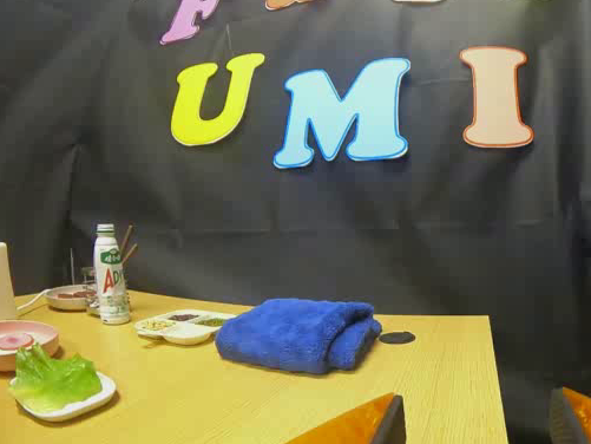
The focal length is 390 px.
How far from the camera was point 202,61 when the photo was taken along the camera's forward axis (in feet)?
3.006

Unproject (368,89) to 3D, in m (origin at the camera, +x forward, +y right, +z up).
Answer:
(0.702, 0.120, 0.291)

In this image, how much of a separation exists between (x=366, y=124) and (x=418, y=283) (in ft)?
1.132

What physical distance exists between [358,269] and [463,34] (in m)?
0.539

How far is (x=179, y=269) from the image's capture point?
2.751 ft

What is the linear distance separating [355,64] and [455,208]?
39.8 centimetres

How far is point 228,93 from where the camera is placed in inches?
33.81

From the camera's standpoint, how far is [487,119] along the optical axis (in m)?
0.585

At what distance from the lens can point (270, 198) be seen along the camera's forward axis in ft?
2.487

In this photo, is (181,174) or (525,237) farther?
(181,174)

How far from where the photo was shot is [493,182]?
1.919 ft

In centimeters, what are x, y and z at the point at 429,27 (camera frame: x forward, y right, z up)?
(65.2, 21.7, 44.8)

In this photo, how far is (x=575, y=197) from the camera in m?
0.511

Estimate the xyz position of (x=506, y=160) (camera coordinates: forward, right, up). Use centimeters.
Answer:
(57.5, 34.7, 12.7)

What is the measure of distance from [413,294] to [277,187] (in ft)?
1.132

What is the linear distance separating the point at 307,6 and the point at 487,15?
44.7 centimetres

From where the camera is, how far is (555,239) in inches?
20.78

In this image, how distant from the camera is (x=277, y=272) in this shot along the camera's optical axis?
733 mm

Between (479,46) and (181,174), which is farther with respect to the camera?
(181,174)

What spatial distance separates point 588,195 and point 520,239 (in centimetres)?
14.6

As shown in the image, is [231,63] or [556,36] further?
[231,63]
